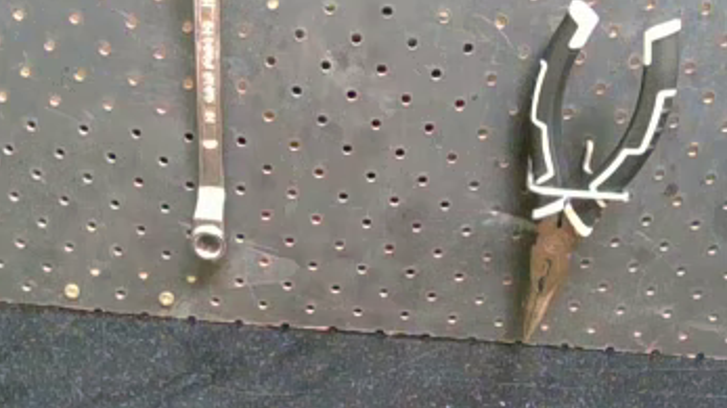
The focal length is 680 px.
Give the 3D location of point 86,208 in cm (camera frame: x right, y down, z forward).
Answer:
(-14.4, 0.2, 34.6)

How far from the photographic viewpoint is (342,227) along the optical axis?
353 millimetres

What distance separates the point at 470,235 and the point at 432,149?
5.1 cm

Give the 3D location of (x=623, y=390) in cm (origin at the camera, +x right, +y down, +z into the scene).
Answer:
(13.4, 9.7, 35.2)

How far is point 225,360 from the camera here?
0.344m

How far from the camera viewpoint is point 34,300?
366 mm

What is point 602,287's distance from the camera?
1.205 ft

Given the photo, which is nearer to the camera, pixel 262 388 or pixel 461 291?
pixel 262 388

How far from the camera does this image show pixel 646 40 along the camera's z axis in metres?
0.304

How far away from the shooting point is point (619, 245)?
0.358 meters

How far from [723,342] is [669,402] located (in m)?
0.060

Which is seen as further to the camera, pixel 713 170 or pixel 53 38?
pixel 713 170

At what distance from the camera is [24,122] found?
0.329m

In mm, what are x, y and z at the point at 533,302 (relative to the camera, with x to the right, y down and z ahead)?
(91, 53, 366)

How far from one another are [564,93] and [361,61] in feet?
0.323

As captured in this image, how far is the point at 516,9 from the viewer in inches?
12.39

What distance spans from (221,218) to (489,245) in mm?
139

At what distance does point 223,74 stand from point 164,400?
0.517 ft

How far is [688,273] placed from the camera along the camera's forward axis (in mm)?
365

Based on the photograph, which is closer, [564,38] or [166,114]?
[564,38]

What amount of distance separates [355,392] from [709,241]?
19.9 centimetres
